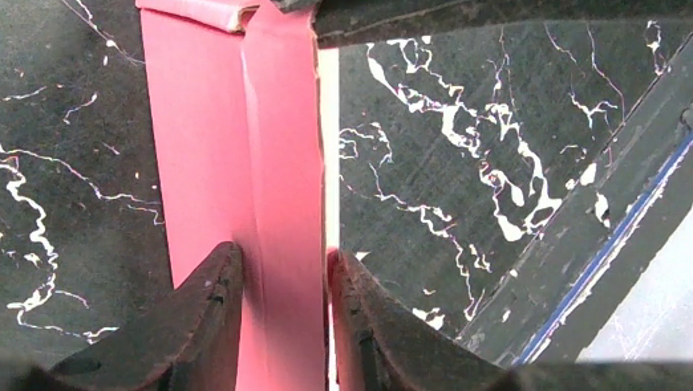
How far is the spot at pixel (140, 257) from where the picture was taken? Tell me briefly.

From the lens, the spot at pixel (140, 257) is about 20.1 centimetres away.

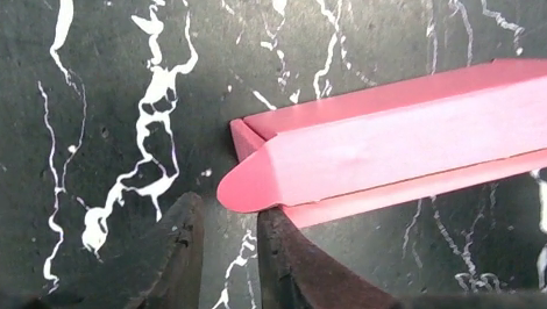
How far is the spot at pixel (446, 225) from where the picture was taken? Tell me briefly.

From the lens, the spot at pixel (446, 225) is about 24.8 centimetres away.

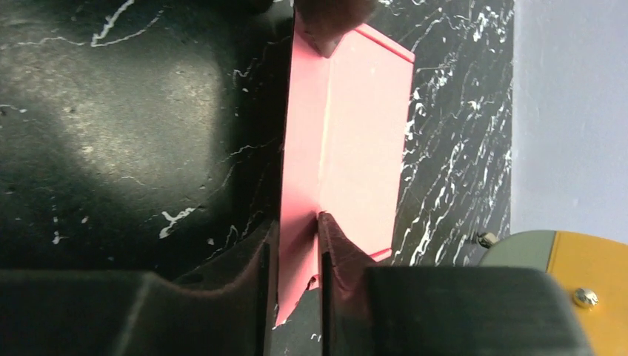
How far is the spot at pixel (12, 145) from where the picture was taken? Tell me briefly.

From the lens, the spot at pixel (12, 145) is about 8.4 centimetres away.

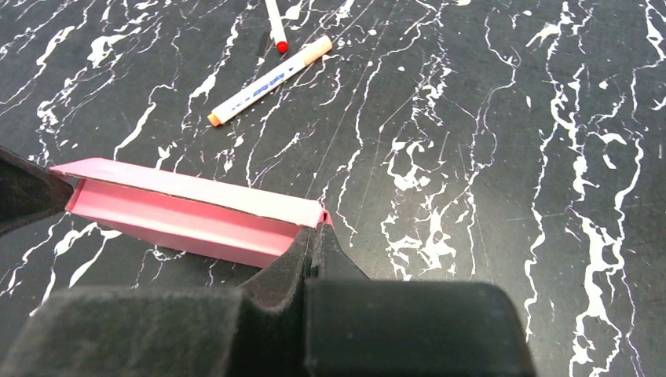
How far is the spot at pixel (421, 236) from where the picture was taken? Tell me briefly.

From the lens, the spot at pixel (421, 236) is about 22.8 centimetres away.

